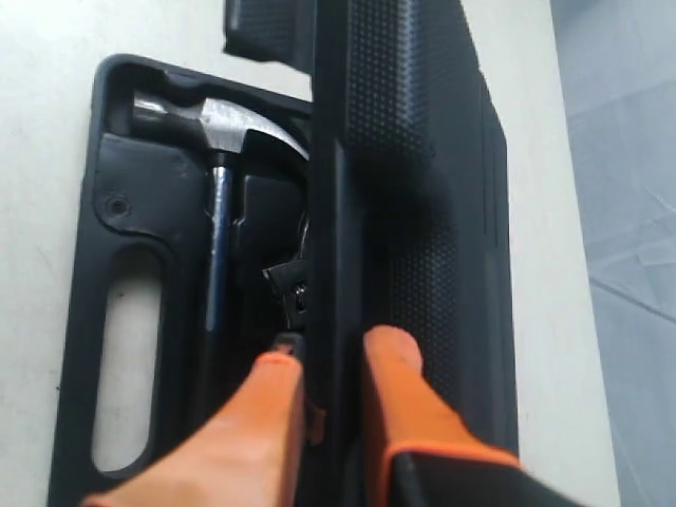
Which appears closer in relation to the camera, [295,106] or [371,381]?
[371,381]

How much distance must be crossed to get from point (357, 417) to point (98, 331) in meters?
0.157

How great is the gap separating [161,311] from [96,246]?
0.135ft

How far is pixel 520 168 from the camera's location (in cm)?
42.5

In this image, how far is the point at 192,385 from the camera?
9.12 inches

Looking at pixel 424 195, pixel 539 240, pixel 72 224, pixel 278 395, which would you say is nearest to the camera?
pixel 278 395

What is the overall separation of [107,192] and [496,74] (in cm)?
33.2

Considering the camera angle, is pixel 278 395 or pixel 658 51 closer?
pixel 278 395

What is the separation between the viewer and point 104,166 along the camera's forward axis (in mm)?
233

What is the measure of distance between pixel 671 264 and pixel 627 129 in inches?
5.18

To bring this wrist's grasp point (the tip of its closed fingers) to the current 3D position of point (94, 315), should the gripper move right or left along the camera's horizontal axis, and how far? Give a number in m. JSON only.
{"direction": "left", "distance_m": 0.102}

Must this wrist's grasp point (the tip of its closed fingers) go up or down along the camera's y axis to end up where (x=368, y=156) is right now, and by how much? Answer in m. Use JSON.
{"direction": "up", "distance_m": 0.048}

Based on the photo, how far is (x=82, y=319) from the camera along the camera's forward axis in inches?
8.71

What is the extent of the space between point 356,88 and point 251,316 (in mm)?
160

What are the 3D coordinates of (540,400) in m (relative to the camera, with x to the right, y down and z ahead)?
(0.147, 0.123, 0.380)

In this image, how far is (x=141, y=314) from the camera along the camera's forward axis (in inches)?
9.67

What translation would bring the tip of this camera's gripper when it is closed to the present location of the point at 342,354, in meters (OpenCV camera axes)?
(0.002, -0.007, -0.015)

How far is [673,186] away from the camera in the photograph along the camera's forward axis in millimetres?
459

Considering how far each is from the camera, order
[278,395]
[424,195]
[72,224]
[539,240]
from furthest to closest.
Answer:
[539,240] → [72,224] → [424,195] → [278,395]

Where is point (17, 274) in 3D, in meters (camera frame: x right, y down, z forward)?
(-0.136, 0.019, 0.225)

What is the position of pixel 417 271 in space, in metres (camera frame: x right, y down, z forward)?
(0.019, 0.010, 0.124)

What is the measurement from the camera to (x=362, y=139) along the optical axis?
4.31 inches

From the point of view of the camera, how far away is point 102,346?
8.81 inches

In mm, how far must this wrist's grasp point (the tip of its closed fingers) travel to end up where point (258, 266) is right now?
137

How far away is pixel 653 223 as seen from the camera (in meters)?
0.471

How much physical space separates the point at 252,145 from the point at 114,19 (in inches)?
3.78

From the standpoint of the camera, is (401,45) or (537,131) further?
(537,131)
